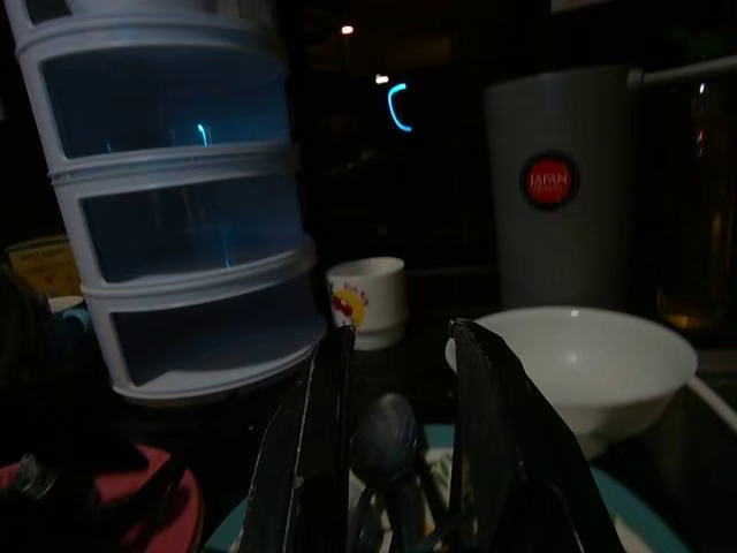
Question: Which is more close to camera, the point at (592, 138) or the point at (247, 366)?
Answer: The point at (592, 138)

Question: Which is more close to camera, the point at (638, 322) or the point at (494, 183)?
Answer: The point at (638, 322)

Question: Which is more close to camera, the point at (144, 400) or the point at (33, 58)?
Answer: The point at (33, 58)

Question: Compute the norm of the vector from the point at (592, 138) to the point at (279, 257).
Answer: 280 millimeters

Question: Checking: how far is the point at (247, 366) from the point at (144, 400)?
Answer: 91 millimeters

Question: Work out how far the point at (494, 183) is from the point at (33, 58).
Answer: 383 millimeters

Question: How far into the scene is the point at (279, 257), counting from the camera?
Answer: 428 millimeters

